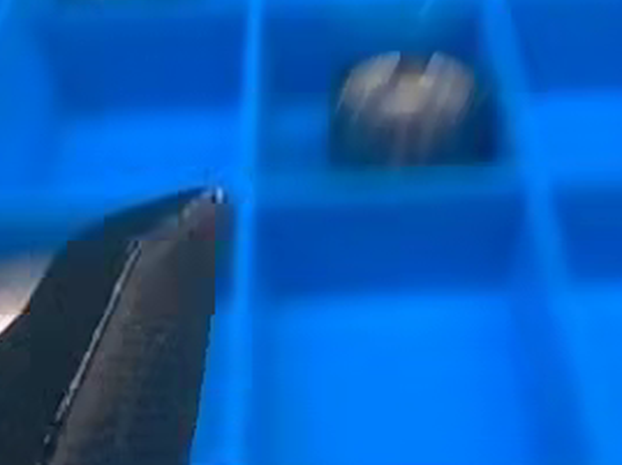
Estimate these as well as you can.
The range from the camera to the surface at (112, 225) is 8.7 centimetres.
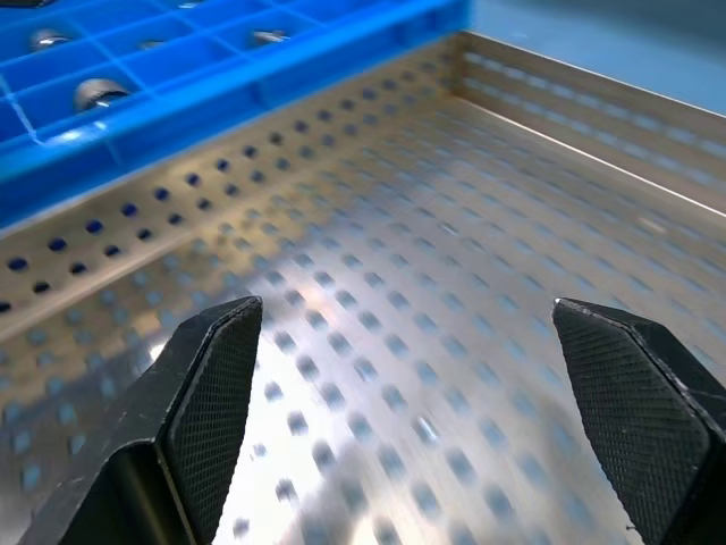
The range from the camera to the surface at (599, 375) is 8.4 centimetres.
